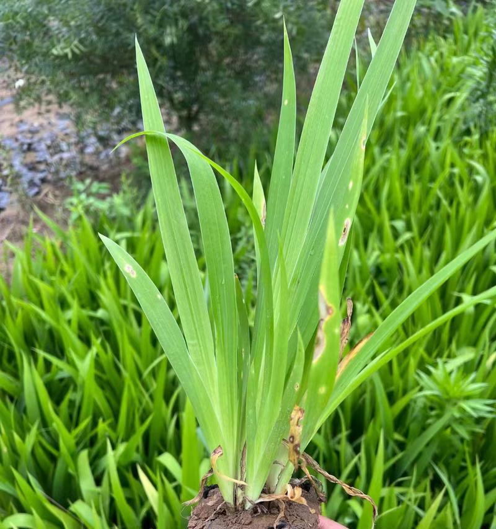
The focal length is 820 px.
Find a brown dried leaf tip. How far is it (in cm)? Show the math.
Pixel: (346, 327)
Edges: (340, 361), (350, 297)
Size in pixels = sqrt((350 - 340)**2 + (361 - 297)**2) = 65 px
Actual size ~ 4.3 cm
Depth = focal length * actual size / size in pixels = 820 * 4.3 / 65 = 54.2 cm
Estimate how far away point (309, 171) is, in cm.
53.5
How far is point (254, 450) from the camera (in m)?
0.538
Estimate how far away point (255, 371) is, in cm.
54.0
